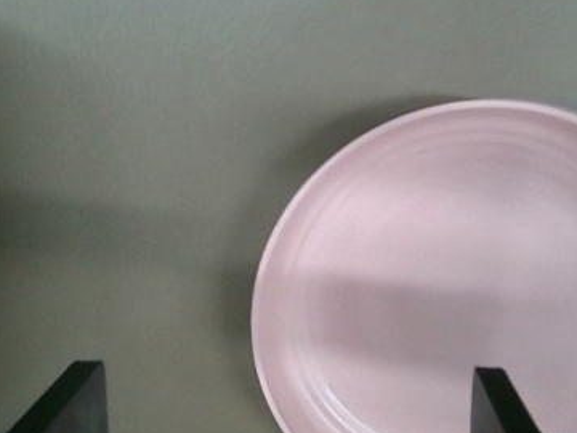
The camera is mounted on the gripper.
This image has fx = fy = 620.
Looking at this frame, how far are the fingertips from the pink plate @ x=507, y=234? No need to be exact.
The gap from the gripper tips to the pink plate @ x=507, y=234 is around 16 cm.
